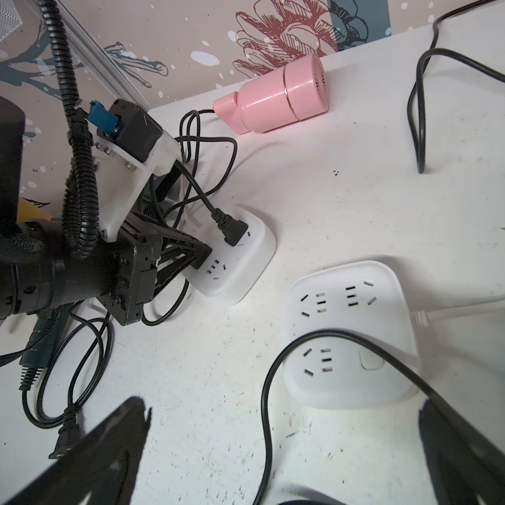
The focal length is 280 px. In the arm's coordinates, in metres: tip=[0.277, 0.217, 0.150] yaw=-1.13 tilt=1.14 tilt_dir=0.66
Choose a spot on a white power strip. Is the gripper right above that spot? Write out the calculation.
White power strip: at (348, 297)
Where the gripper would land: (372, 442)
Error right in the image ≈ 0.004 m
Error up in the image ≈ 0.088 m
Image right, in the arm's axes = (cos(yaw), sin(yaw)) = (cos(-1.13), sin(-1.13)) = (0.427, -0.904)
Image up, in the arm's axes = (-sin(yaw), cos(yaw)) = (0.904, 0.427)
Move = error right × image right + error up × image up = 0.004 × (0.427, -0.904) + 0.088 × (0.904, 0.427) = (0.081, 0.034) m
Goal = tip + move = (0.277, 0.217) + (0.081, 0.034) = (0.358, 0.251) m
Distance to move = √(0.081² + 0.034²) = 0.088 m
Lined up (within 0.02 m)? 0.088 ≥ 0.02, so no
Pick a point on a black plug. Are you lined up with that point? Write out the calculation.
Black plug: at (233, 227)
Where the gripper would land: (372, 442)
Error right in the image ≈ -0.105 m
Error up in the image ≈ 0.181 m
Image right, in the arm's axes = (cos(yaw), sin(yaw)) = (cos(-1.13), sin(-1.13)) = (0.427, -0.904)
Image up, in the arm's axes = (-sin(yaw), cos(yaw)) = (0.904, 0.427)
Move = error right × image right + error up × image up = -0.105 × (0.427, -0.904) + 0.181 × (0.904, 0.427) = (0.119, 0.172) m
Goal = tip + move = (0.277, 0.217) + (0.119, 0.172) = (0.396, 0.389) m
Distance to move = √(0.119² + 0.172²) = 0.209 m
Lined up (within 0.02 m)? 0.209 ≥ 0.02, so no
